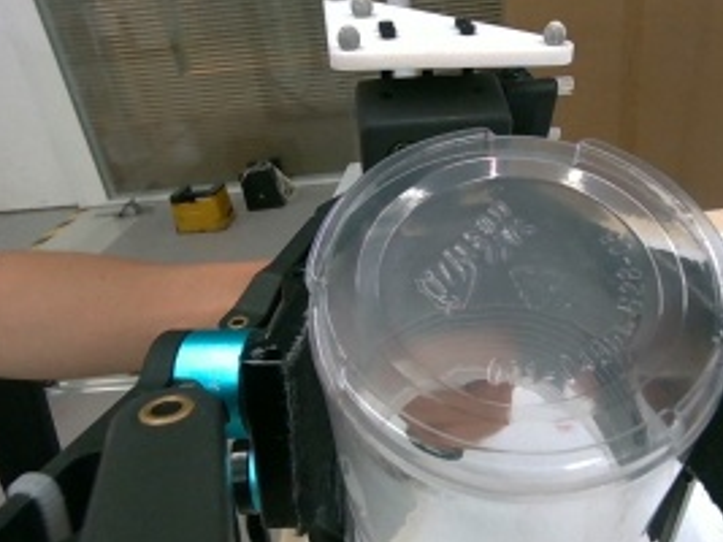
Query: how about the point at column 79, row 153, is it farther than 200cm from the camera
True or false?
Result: true
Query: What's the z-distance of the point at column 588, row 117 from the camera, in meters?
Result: 1.741m
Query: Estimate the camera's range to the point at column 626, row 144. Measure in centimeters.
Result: 177.0cm
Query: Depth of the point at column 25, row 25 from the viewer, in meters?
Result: 2.322m
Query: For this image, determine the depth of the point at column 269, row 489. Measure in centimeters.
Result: 8.1cm
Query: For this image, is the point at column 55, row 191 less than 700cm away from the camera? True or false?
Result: true
